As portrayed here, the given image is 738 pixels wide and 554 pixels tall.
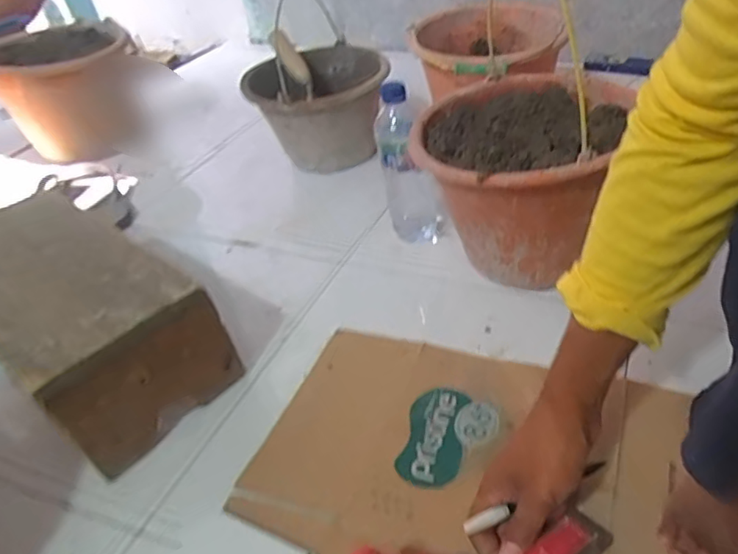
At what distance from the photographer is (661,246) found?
363 millimetres

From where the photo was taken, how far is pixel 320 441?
61.3 centimetres

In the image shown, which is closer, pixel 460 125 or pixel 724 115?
pixel 724 115

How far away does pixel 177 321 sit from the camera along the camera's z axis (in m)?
0.600

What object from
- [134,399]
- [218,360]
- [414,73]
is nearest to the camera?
[134,399]

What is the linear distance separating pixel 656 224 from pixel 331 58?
0.866 meters

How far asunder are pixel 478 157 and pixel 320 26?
3.567 feet

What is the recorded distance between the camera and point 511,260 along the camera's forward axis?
26.94 inches

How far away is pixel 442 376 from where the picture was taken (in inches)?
25.25

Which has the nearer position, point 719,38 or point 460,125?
point 719,38

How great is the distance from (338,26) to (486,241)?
1.099 meters

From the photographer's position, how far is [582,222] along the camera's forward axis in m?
0.625

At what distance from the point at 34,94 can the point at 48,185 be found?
0.154m

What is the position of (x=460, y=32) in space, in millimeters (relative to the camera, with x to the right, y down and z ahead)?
(179, -470, 1086)

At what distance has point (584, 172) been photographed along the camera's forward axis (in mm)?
567

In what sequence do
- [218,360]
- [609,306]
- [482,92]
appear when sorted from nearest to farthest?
[609,306] < [218,360] < [482,92]

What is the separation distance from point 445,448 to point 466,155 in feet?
1.076

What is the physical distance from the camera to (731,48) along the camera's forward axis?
0.865 ft

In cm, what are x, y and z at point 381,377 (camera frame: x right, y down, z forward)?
(1.8, 11.4, 65.9)

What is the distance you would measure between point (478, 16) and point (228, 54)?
80.8 centimetres

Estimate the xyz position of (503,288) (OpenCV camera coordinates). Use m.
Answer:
(0.178, 0.014, 0.732)

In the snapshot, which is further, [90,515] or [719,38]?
[90,515]

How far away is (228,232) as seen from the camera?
0.951 metres
